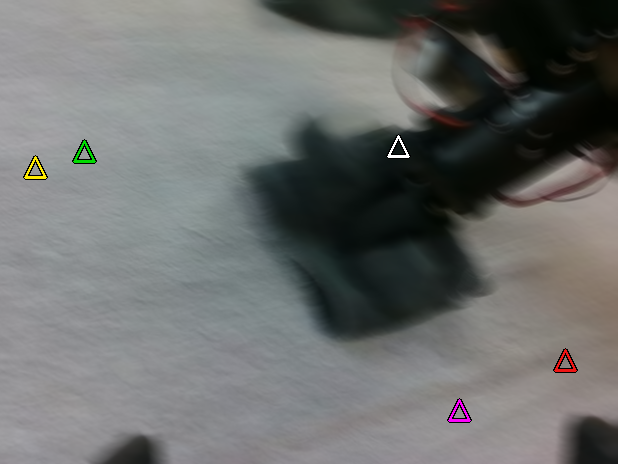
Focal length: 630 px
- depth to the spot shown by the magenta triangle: 15.2 inches
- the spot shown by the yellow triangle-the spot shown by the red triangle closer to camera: The spot shown by the yellow triangle
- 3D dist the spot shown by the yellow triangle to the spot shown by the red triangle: 14.6 inches
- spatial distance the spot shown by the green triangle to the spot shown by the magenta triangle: 10.7 inches
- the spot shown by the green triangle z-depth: 14.7 inches
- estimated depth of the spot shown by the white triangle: 13.5 inches
